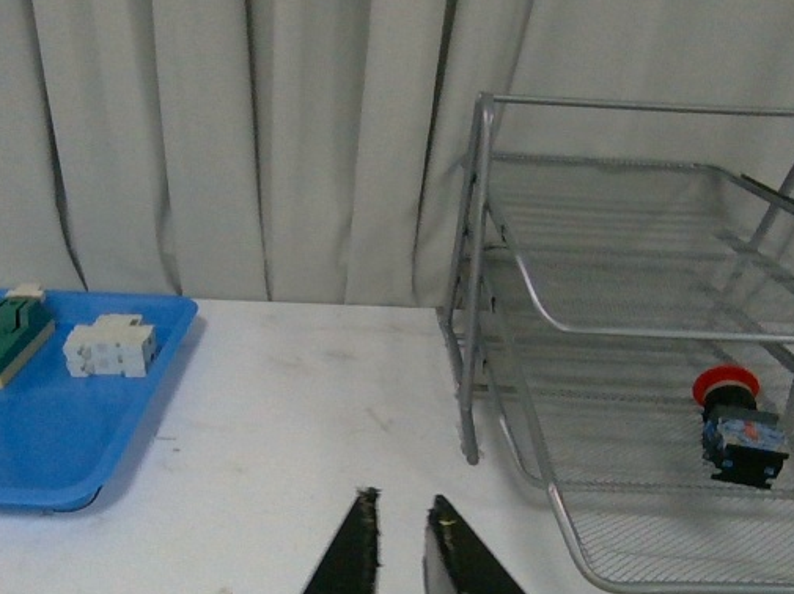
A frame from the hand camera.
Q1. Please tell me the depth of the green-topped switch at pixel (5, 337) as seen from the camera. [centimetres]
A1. 60.9 cm, roughly.

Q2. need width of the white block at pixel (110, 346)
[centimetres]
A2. 8.5 cm wide.

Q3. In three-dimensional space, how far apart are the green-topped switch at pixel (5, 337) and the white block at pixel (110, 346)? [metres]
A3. Approximately 0.111 m.

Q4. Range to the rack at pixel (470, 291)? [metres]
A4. The rack at pixel (470, 291) sits about 0.519 m away.

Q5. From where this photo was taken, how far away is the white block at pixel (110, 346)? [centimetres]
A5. 59.2 cm.

